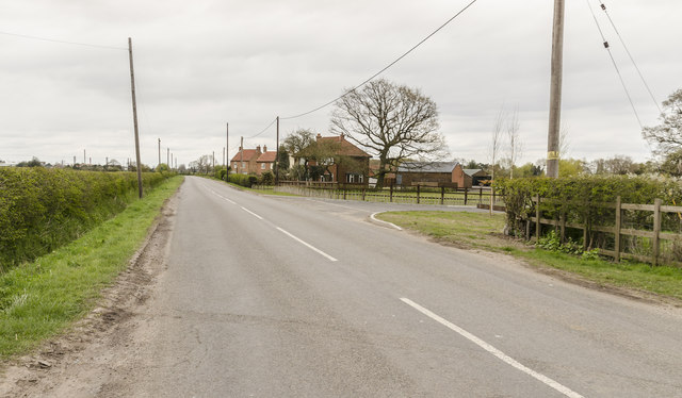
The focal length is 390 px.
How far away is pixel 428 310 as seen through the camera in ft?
17.9

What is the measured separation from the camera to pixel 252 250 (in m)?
9.87

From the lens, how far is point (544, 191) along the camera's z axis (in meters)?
10.2

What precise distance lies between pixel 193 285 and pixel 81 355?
2722mm

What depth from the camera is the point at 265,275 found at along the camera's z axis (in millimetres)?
7469

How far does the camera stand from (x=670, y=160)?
91.7 ft

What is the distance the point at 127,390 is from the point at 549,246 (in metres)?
9.95

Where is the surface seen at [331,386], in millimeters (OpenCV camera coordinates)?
(-81, 1684, 3461)

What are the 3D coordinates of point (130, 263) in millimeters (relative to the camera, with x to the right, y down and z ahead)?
(-4487, 1374, 8242)

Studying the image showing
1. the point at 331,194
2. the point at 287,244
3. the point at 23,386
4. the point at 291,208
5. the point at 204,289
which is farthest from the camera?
the point at 331,194

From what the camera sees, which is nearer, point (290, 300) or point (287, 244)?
point (290, 300)

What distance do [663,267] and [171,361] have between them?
9.03 m

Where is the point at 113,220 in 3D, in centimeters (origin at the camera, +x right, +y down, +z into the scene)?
(-875, 84, 1488)

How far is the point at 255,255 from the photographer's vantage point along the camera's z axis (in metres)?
9.22

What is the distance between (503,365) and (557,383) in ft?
1.60

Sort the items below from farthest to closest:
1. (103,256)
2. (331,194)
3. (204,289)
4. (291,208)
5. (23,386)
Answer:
(331,194) > (291,208) > (103,256) > (204,289) > (23,386)

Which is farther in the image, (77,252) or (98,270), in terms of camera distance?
(77,252)

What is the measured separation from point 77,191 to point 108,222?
1.91 meters

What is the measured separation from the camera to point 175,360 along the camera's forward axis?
13.1 feet

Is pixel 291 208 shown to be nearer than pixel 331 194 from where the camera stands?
Yes

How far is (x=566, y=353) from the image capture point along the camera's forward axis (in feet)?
13.6

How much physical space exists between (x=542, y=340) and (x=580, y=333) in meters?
0.61

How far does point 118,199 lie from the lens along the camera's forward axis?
21.8 metres
